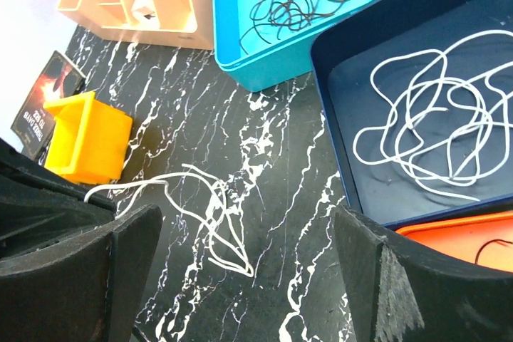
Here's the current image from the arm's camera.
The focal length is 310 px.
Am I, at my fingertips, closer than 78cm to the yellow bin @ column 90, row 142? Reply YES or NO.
YES
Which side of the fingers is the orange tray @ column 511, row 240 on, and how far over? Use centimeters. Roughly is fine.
From here, 19cm to the right.
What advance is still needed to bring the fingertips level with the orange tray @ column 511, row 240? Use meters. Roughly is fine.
About 0.02m, forward only.
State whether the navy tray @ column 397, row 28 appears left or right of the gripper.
Right, I think.
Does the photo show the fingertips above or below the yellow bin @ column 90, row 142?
The fingertips appear below the yellow bin @ column 90, row 142 in the photo.
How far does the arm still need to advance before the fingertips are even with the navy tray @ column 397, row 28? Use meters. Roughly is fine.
0.21m or so.
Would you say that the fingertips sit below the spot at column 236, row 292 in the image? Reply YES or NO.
NO.
